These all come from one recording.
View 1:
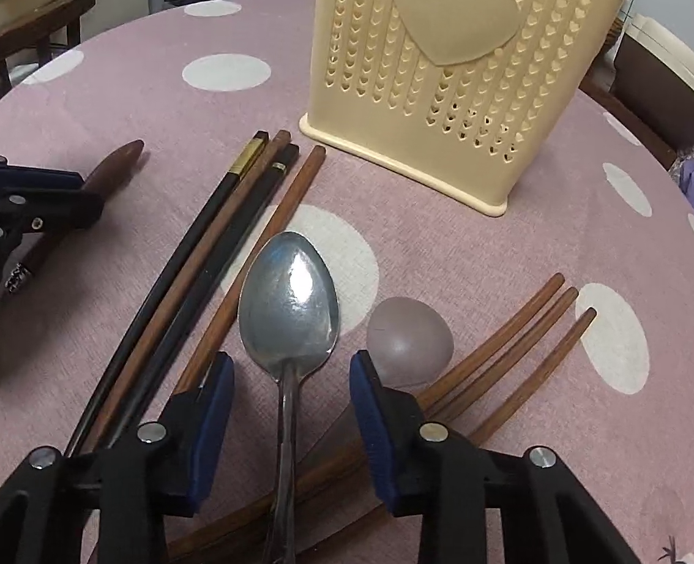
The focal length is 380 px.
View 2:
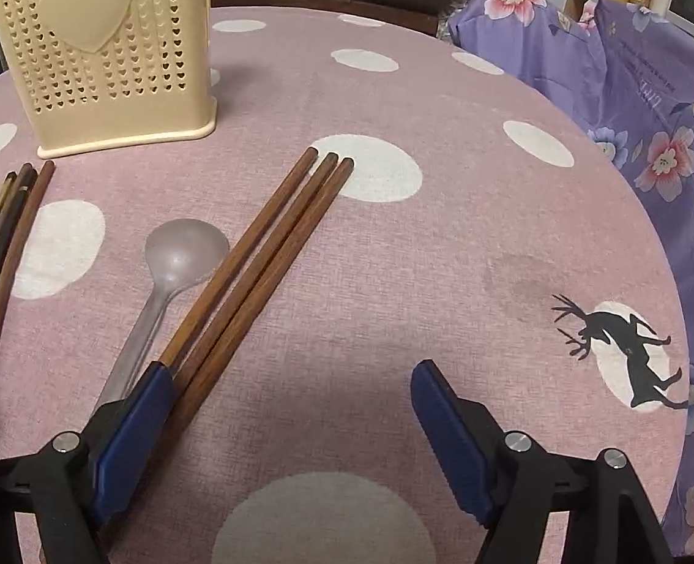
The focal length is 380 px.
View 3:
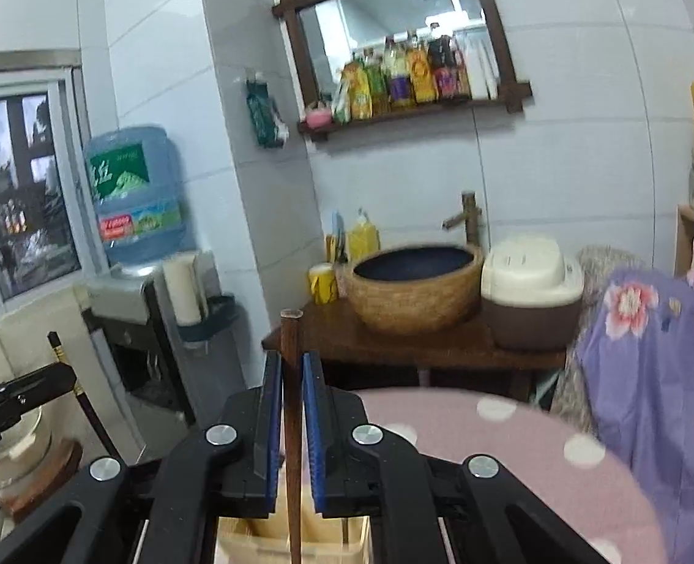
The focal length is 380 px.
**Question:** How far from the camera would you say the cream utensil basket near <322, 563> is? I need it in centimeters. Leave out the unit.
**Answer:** 26.3

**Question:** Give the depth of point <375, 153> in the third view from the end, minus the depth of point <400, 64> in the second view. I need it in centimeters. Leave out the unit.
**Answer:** -14.3

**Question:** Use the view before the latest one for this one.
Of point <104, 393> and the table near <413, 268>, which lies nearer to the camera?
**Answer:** point <104, 393>

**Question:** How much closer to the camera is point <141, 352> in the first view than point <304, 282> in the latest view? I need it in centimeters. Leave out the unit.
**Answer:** 113.6

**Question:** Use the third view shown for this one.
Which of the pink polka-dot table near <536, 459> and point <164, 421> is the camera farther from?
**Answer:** point <164, 421>

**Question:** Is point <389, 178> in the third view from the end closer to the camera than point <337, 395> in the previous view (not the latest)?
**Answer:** no

